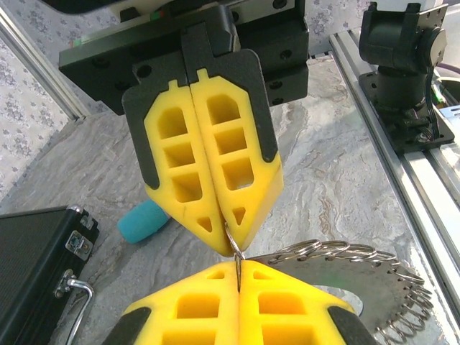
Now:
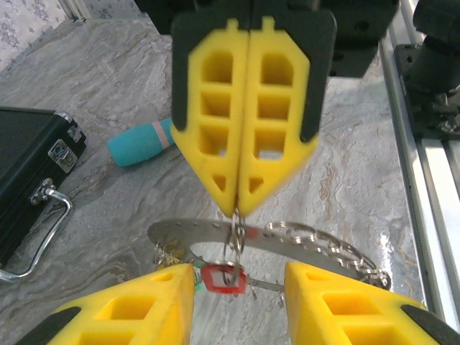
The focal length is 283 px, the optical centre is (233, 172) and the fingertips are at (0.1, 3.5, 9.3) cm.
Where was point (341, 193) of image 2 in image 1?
[341, 223]
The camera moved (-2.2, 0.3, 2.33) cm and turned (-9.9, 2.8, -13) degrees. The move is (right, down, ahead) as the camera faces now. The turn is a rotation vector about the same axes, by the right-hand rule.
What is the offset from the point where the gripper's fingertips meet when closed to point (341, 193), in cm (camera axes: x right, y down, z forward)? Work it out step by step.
In image 1: (341, 223)
Lens distortion: small
Corrected for the turn = (341, 223) rotated by (9.9, -2.8, 13) degrees = (315, 194)
Disparity in x = 315 - 341 = -26 px
Pixels from centre = 315 - 233 = 82 px
Depth = (focal length · move right - pixels from centre · move ahead) / disparity = (283 · (-2.2) - 82 · 2.33) / (-26) = (-622.6 - 191.06) / (-26) = -813.66 / (-26) = 31.3 cm
Right of the camera = (x - centre x) · depth / focal length = (341 - 233) · 31.3 / 283 = 11.9 cm
Down from the camera = (y - centre y) · depth / focal length = (193 - 172) · 31.3 / 283 = 2.3 cm
From the fingertips = (right, down, depth) - fingertips = (11.9, 2.3, 31.3) - (0.1, 3.5, 9.3) = (11.8, -1.2, 22.0) cm
Would closing now pinch that exact spot? no
